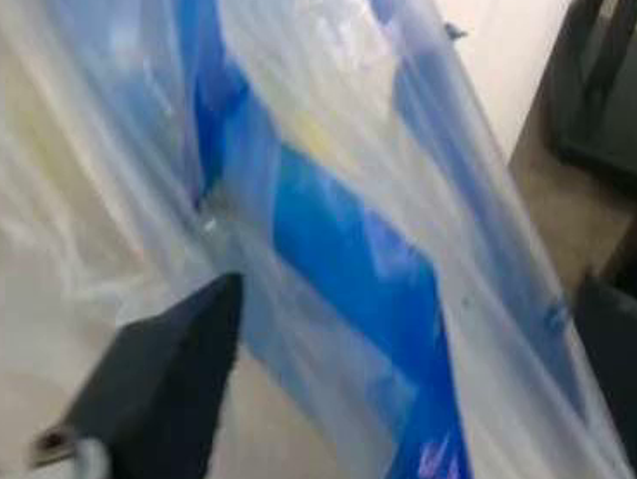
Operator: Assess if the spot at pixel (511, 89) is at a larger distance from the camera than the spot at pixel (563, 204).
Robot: nope
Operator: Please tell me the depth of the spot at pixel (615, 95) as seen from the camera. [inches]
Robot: 42.2 inches
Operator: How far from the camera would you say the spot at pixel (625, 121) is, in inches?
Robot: 40.7 inches
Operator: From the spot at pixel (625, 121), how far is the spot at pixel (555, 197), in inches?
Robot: 8.0 inches
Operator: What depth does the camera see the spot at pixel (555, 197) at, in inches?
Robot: 38.4 inches
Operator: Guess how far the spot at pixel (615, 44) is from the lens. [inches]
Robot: 38.7 inches
